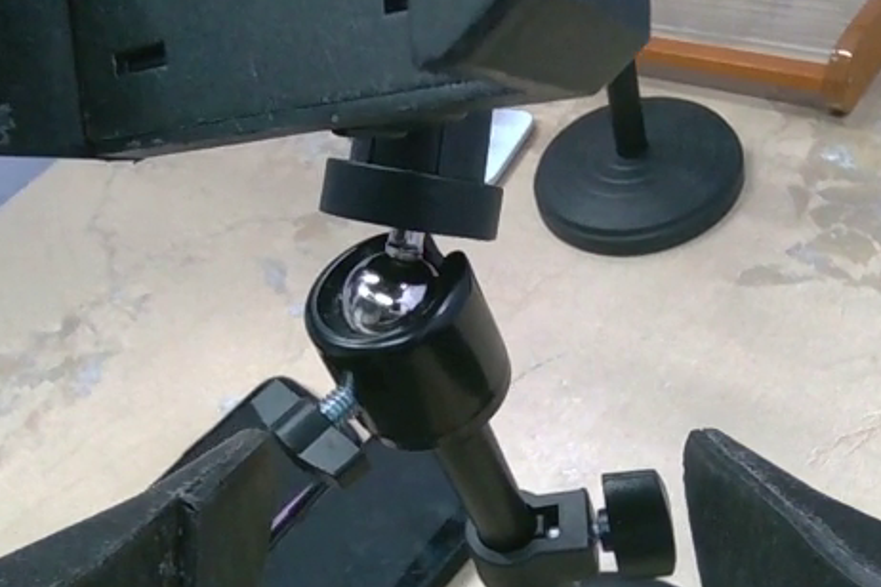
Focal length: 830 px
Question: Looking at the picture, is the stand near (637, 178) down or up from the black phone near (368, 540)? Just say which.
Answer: up

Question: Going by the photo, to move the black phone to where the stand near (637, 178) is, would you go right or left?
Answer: right

